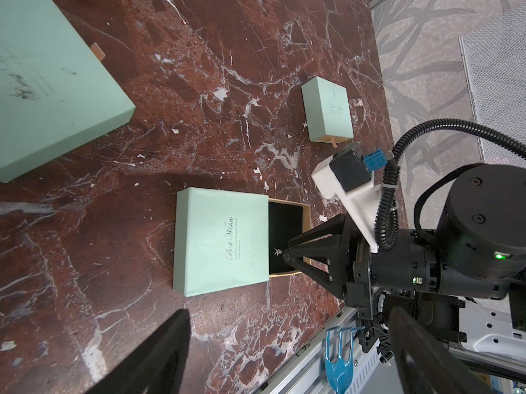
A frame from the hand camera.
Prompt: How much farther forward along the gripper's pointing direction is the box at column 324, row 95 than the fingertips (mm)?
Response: 344 mm

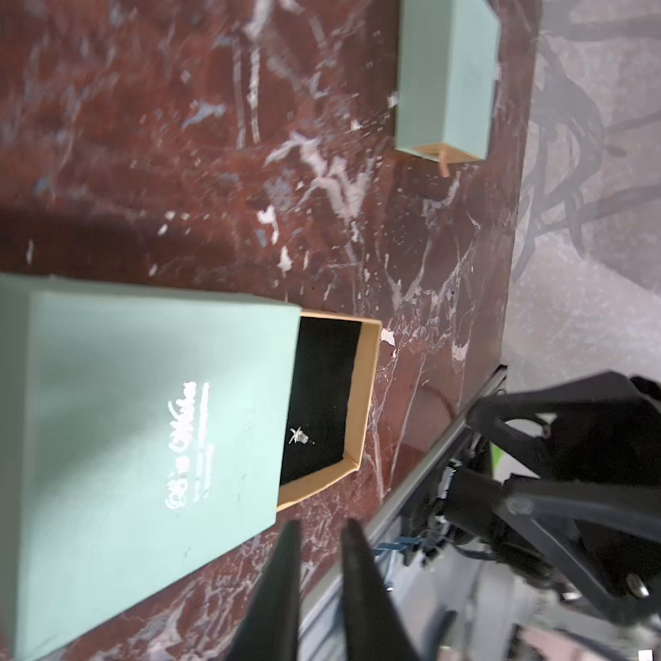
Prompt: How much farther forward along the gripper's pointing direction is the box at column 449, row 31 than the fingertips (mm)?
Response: 215 mm

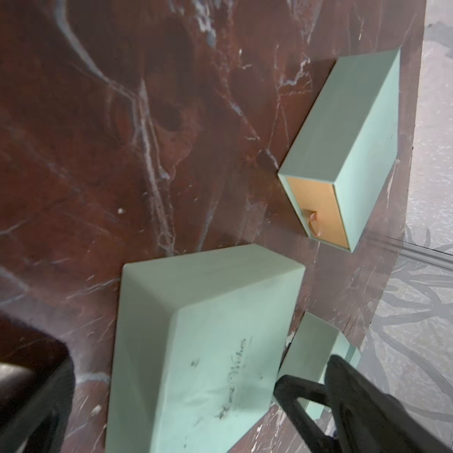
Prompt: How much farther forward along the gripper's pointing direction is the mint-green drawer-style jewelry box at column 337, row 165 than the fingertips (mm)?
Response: 75 mm

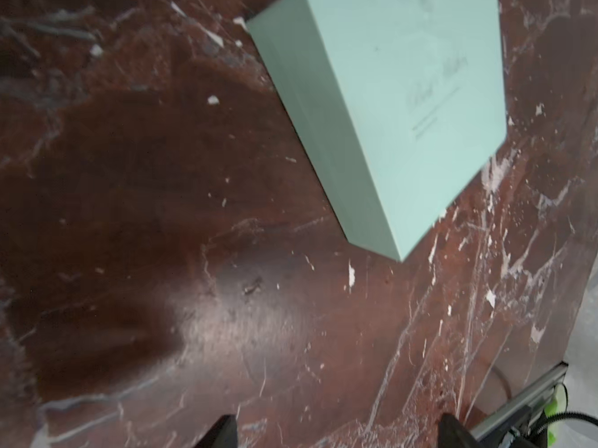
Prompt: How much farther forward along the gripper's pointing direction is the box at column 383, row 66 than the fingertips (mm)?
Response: 52 mm

